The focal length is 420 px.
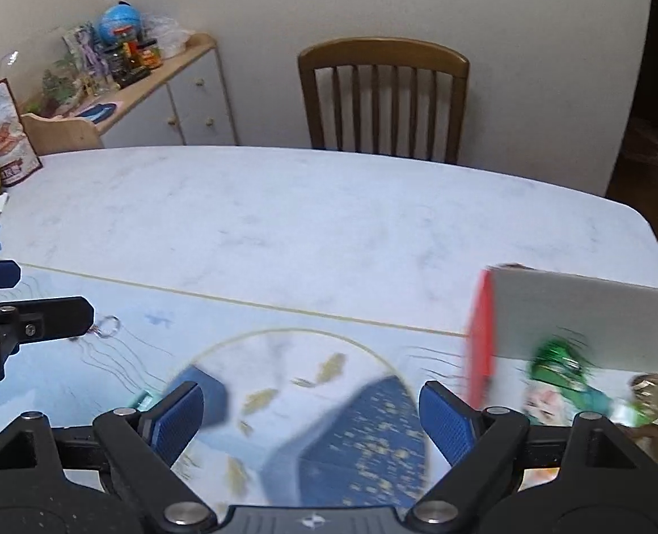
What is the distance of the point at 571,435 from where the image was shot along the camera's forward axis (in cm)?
7.9

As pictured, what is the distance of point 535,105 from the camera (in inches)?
43.16

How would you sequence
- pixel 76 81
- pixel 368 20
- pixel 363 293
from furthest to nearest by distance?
pixel 368 20 > pixel 76 81 > pixel 363 293

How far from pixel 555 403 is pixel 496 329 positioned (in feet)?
0.270

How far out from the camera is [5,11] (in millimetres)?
701

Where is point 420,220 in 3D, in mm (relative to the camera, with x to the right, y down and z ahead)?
(111, -57, 509)

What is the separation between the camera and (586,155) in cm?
115.3

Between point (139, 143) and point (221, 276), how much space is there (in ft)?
2.034

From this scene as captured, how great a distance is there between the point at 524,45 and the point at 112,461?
4.165ft

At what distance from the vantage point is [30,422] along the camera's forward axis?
74 millimetres

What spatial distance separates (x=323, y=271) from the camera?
1.513 feet

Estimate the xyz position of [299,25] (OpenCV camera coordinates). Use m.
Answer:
(-0.080, -0.704, 1.091)

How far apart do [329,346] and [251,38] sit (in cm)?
110.1

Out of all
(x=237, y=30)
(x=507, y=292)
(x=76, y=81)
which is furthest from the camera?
(x=237, y=30)

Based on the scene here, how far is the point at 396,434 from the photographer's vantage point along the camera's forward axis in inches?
12.79

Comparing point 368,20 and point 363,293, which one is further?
point 368,20

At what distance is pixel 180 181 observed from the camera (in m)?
0.620

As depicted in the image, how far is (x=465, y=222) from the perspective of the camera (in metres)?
0.502

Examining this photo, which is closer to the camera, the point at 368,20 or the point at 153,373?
the point at 153,373

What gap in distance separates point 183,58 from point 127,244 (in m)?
0.800

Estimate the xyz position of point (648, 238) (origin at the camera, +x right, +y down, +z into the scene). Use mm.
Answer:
(442, -45, 465)

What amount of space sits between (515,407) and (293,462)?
7.62 inches

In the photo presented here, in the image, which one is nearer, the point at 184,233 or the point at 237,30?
the point at 184,233
